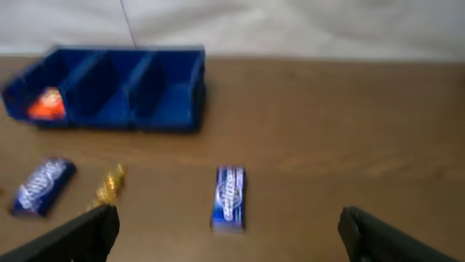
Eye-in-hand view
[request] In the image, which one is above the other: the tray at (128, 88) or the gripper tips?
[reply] The tray at (128, 88).
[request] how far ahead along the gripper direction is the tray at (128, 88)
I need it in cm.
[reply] 26.4 centimeters.
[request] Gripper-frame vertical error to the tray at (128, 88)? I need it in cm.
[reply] 3.4 centimeters down.
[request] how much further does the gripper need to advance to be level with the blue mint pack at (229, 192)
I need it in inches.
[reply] 5.4 inches.
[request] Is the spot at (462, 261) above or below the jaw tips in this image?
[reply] Below.
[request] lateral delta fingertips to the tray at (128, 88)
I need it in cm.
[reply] 15.7 centimeters left.
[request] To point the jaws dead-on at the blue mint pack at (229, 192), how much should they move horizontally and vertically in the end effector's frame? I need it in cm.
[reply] 0.4 centimeters left, then 11.6 centimeters down.
